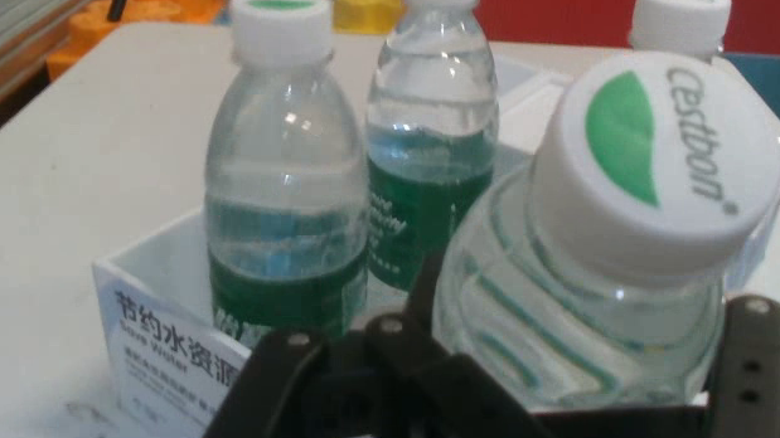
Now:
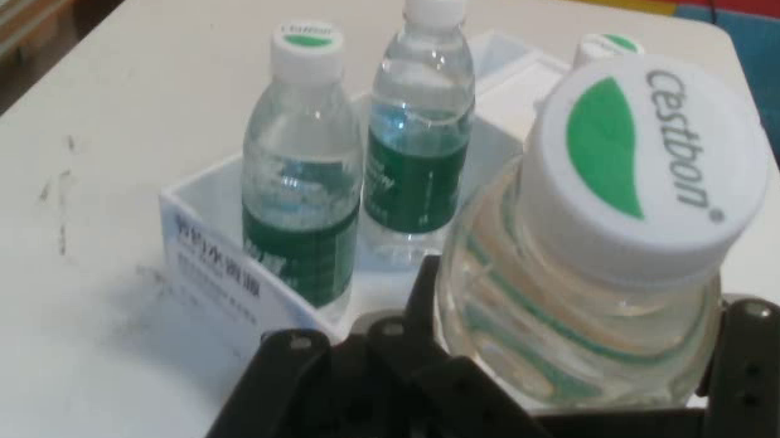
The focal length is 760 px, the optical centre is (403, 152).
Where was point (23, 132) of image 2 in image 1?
out of view
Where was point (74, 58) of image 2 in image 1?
out of view
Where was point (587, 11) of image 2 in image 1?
[573, 53]
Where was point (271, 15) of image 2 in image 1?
[221, 89]
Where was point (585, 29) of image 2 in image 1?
[576, 70]
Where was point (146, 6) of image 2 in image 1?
[71, 93]
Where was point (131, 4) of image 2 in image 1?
[52, 93]
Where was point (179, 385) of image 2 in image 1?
out of view
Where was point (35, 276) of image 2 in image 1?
out of view
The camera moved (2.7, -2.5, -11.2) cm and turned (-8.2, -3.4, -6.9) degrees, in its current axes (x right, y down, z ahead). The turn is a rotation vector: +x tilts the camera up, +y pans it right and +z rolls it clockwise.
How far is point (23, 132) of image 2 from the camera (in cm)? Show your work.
Same point in image 1: out of view, so can't triangulate
Depth ≈ 55.3 cm
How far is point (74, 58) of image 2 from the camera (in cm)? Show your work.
Same point in image 1: out of view, so can't triangulate
Depth ≈ 63.7 cm
